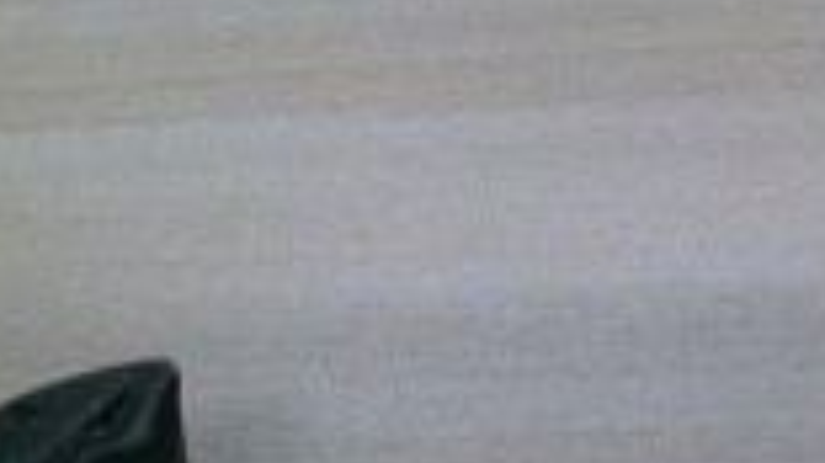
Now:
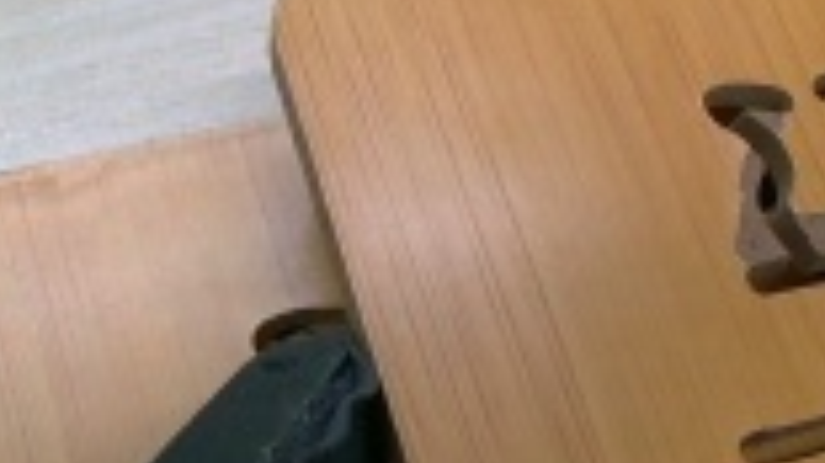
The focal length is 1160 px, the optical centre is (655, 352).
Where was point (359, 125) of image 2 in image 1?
out of view
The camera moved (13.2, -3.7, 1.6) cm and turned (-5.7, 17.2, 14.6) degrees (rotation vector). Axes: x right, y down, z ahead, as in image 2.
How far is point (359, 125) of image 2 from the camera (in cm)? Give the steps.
In image 1: out of view, so can't triangulate
Depth ≈ 10.2 cm
